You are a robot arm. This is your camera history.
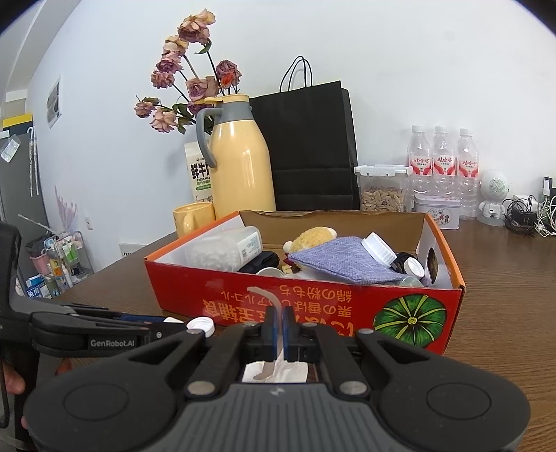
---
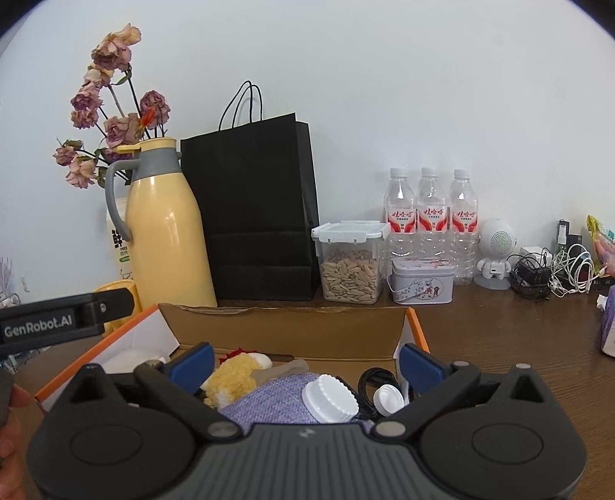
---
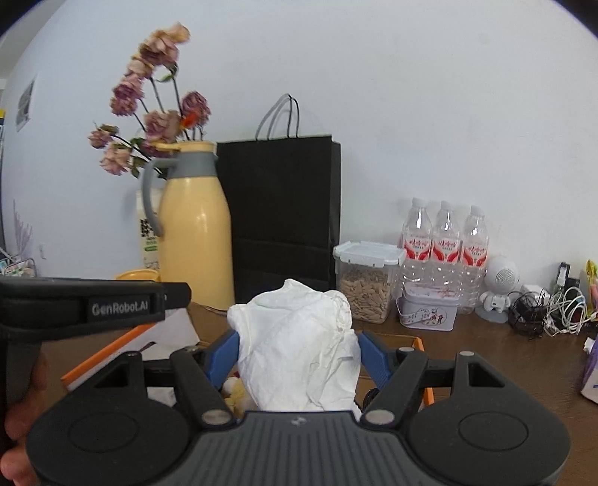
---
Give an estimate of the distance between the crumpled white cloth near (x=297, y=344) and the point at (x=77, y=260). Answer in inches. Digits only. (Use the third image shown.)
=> 50.2
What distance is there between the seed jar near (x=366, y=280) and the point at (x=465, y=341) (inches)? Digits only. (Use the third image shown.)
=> 8.3
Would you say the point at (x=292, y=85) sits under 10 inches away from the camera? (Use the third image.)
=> no
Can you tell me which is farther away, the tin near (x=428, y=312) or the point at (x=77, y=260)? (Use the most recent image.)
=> point at (x=77, y=260)
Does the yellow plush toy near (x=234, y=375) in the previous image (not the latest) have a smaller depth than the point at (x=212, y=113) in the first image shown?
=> yes
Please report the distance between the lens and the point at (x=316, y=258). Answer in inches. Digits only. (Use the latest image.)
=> 19.9
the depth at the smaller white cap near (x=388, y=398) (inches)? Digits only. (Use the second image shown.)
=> 8.8
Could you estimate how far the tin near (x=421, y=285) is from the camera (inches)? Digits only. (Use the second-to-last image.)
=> 17.4
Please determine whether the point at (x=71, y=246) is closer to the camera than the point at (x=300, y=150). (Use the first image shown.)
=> no
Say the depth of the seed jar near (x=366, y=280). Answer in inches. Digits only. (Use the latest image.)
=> 18.5
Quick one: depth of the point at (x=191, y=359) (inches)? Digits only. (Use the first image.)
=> 2.9
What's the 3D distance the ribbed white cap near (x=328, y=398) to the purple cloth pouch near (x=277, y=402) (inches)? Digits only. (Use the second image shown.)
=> 1.3
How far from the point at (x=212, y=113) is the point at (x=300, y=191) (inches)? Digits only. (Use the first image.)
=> 10.8
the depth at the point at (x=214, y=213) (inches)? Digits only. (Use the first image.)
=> 22.5
